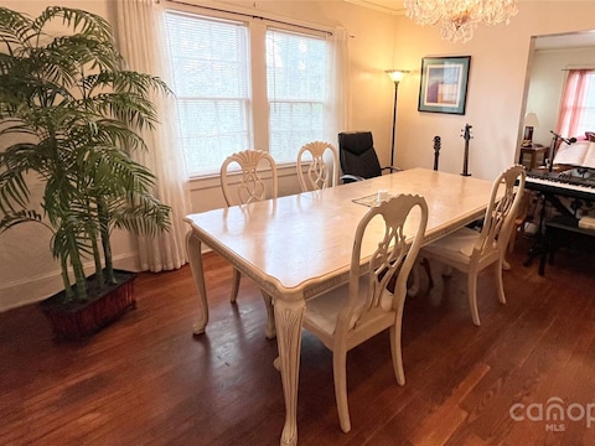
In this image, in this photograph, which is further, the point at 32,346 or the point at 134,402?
the point at 32,346

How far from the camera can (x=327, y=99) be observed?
3986 mm

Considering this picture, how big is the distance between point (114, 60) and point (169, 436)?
195 cm

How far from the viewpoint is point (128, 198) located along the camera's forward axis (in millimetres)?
2502

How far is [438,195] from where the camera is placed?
2.46 metres

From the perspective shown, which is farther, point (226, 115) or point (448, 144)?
point (448, 144)

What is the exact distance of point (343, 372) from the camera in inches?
60.2

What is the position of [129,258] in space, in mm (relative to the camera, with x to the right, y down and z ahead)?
(-1289, 274, 3039)

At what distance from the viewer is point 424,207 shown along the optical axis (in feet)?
4.76

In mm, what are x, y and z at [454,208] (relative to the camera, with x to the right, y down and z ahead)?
(936, -85, 2147)

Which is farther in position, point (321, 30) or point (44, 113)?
point (321, 30)

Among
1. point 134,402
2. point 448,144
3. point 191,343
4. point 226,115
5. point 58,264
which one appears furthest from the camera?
point 448,144

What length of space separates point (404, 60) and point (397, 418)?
4117mm

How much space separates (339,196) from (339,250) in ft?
3.12

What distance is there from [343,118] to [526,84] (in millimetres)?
1850

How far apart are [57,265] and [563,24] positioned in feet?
14.8

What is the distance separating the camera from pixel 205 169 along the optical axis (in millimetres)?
3324

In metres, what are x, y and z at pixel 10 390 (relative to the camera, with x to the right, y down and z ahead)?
(-1.32, 0.78, 1.87)

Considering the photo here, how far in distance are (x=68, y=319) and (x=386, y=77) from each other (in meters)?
4.09

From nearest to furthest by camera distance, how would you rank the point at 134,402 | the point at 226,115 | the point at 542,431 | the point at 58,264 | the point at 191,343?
the point at 542,431, the point at 134,402, the point at 191,343, the point at 58,264, the point at 226,115

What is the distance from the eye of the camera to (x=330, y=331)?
153cm

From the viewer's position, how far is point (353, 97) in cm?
428

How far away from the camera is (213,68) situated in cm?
318
